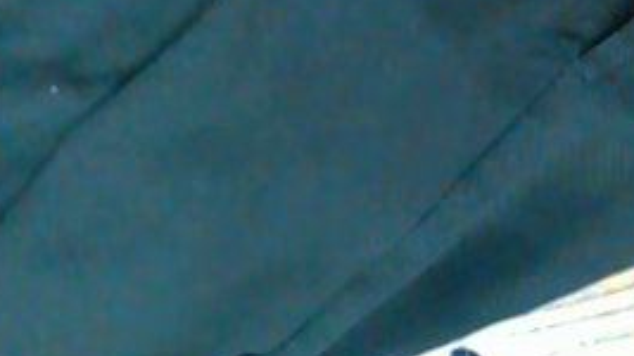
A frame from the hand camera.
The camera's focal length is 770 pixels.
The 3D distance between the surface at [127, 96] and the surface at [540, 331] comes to 16 cm.
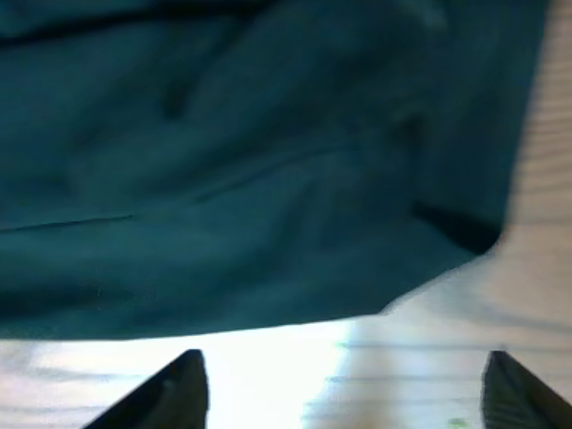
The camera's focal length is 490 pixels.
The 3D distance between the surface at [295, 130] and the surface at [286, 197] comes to 3 cm.
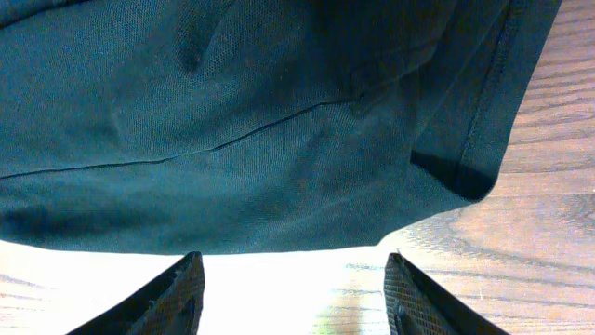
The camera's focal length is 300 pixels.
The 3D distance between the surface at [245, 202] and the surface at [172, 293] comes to 10 cm.
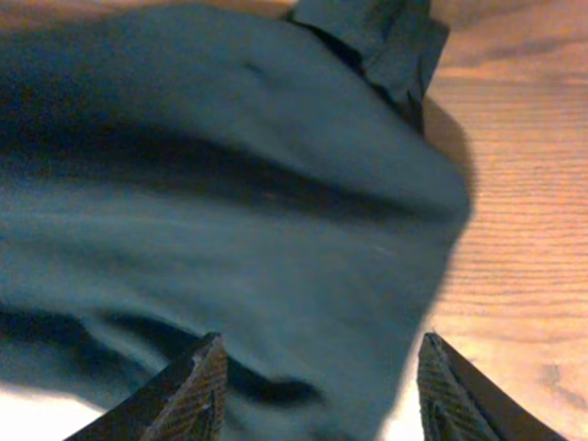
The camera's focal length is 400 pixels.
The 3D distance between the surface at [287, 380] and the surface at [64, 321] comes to 16 cm.
